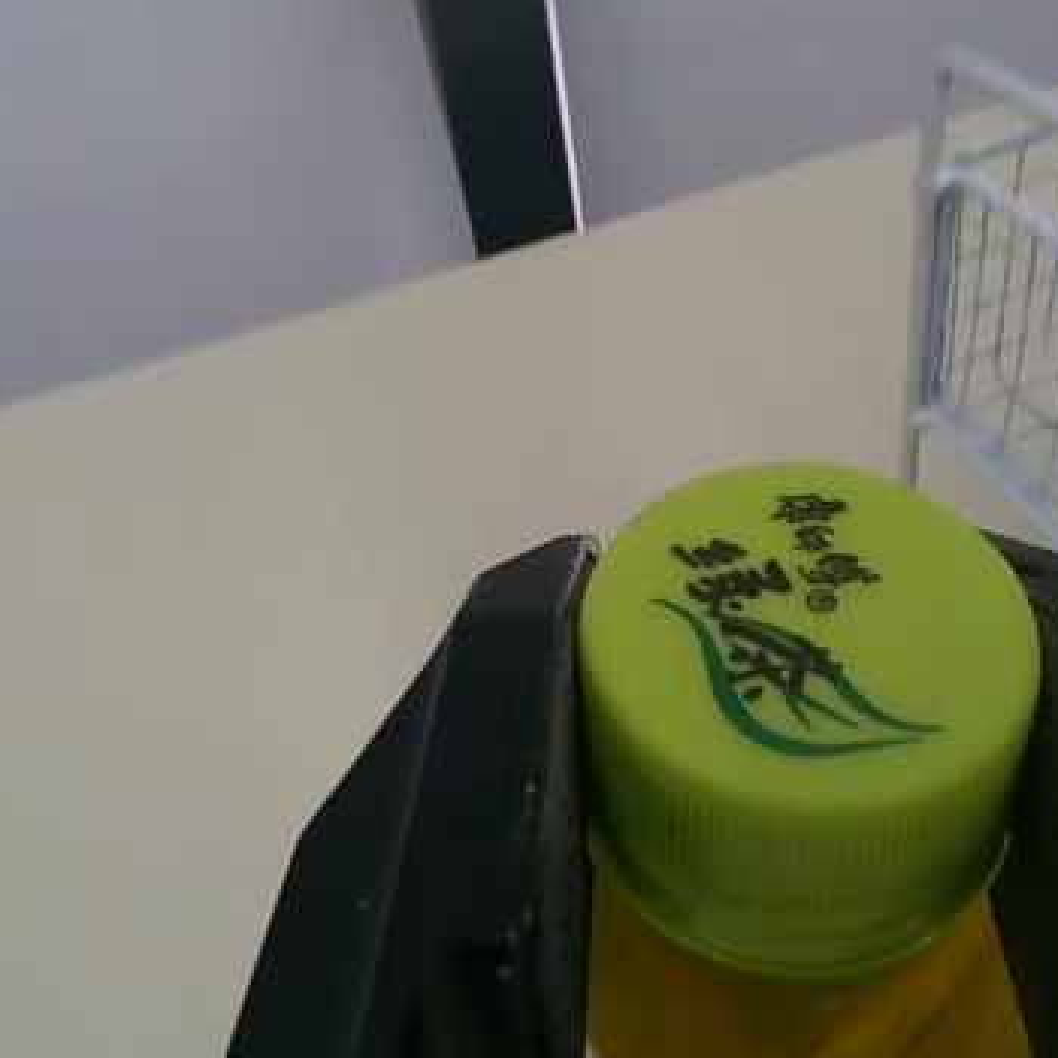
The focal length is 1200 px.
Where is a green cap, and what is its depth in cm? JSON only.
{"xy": [808, 648], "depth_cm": 7.7}
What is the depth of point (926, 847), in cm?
7.1
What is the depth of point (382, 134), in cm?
69.2
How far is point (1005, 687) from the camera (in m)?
0.074
